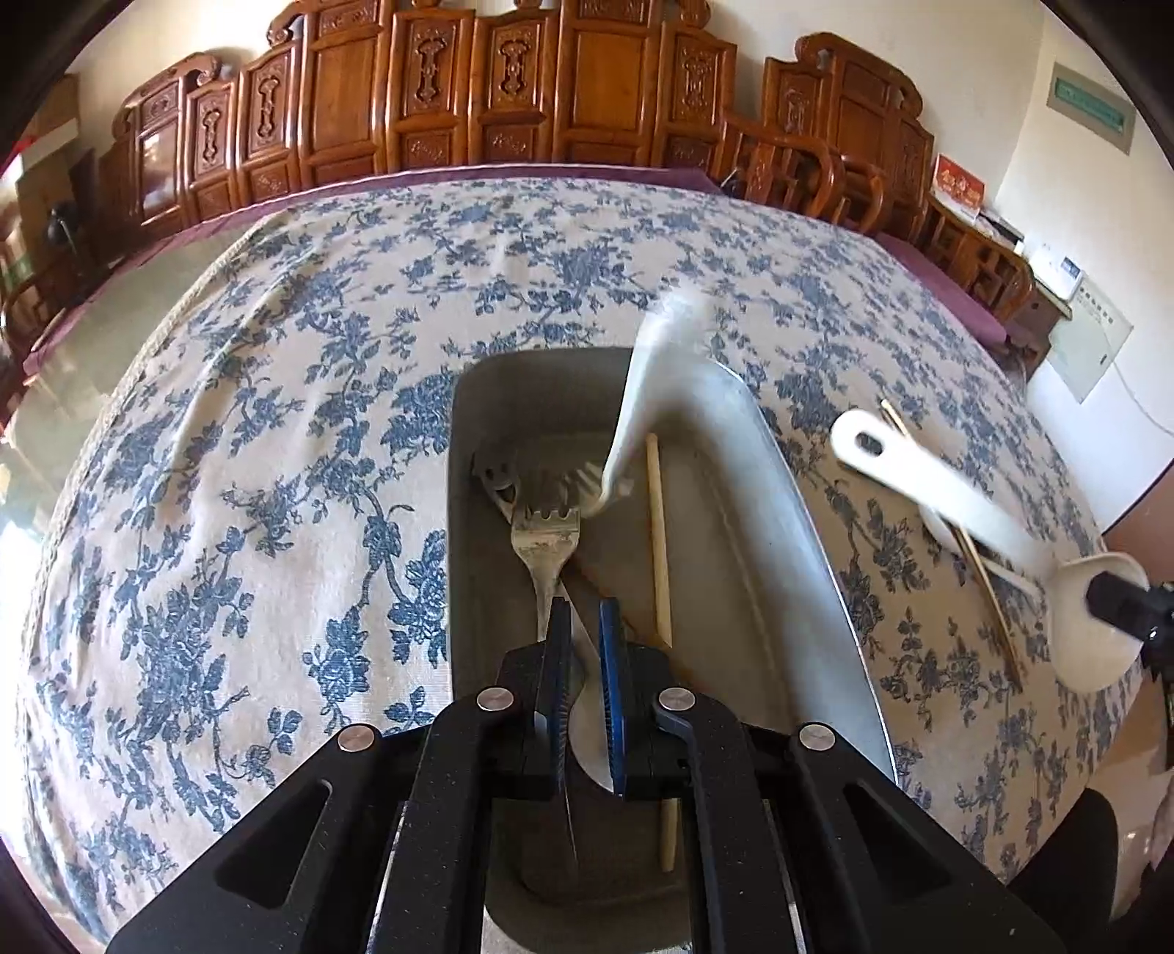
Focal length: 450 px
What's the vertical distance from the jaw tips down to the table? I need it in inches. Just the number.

1.7

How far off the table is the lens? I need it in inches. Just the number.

6.7

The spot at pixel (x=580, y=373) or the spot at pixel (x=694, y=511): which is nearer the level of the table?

spot at pixel (x=694, y=511)

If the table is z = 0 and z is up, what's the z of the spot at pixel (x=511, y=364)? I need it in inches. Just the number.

2.0

